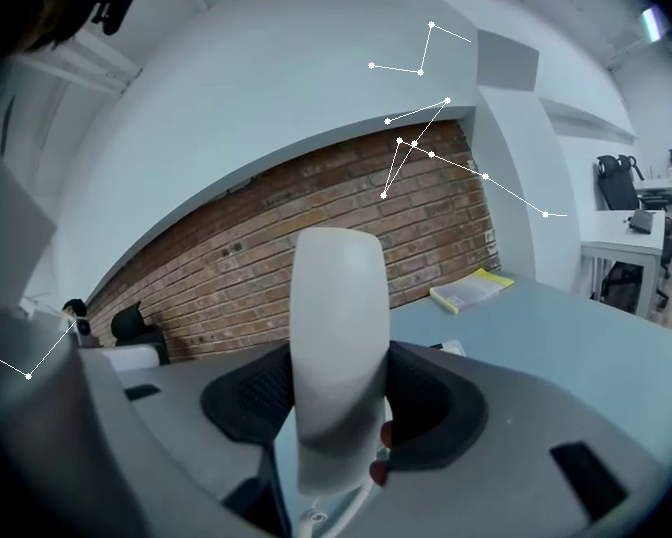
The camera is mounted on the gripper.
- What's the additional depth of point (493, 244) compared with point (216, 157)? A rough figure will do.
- 117mm more distance.
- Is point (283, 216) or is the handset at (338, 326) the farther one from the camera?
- Point (283, 216), I'd say.
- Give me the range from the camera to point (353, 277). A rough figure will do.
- I'd say 84mm.
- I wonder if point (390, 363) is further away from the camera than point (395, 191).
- no
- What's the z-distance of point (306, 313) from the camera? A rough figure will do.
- Close to 79mm.
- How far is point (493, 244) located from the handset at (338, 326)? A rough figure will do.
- I get 876mm.
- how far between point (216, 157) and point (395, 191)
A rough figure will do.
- They're about 670mm apart.
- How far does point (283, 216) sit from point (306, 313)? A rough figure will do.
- About 641mm, straight-line.
